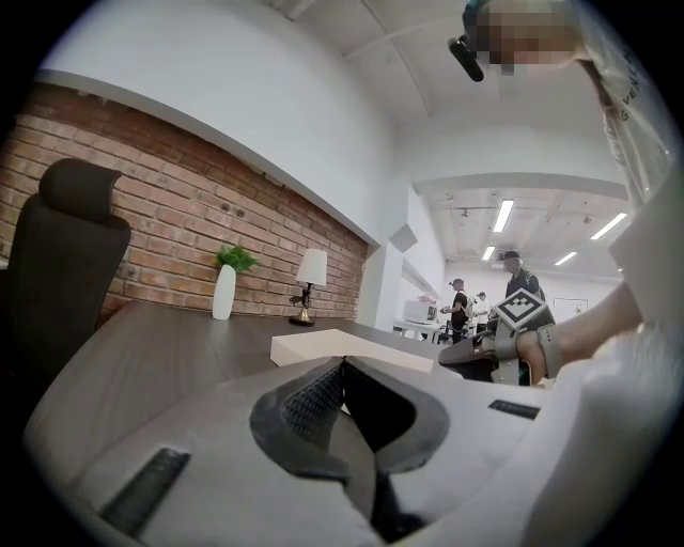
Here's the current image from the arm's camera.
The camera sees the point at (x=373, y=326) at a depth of 1312mm.
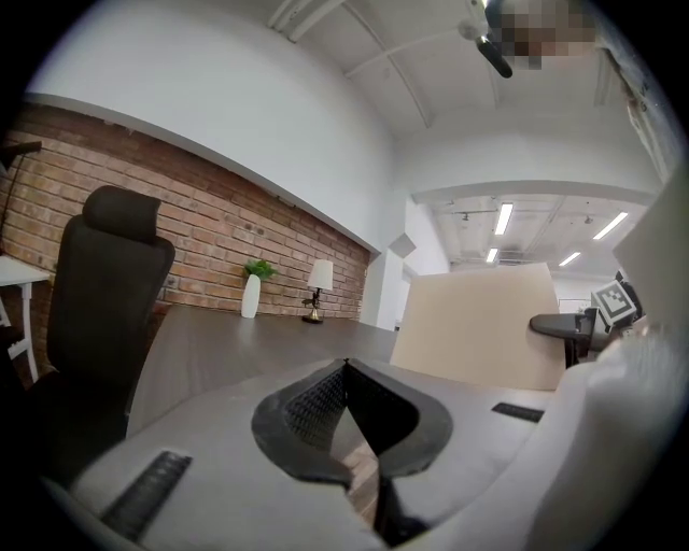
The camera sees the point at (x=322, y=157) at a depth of 969mm.
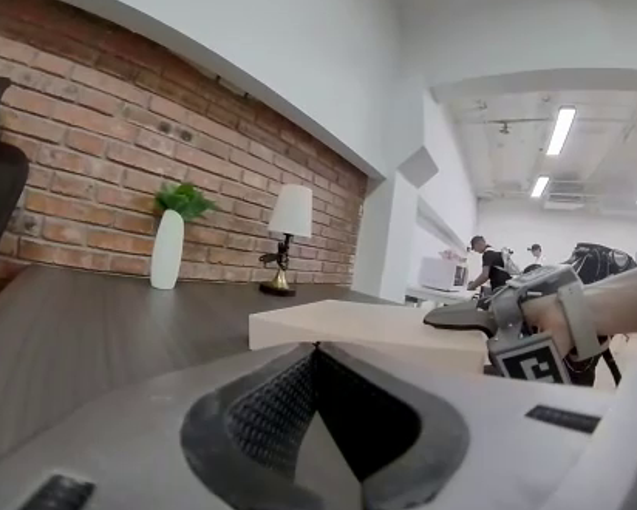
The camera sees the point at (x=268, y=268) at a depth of 961mm.
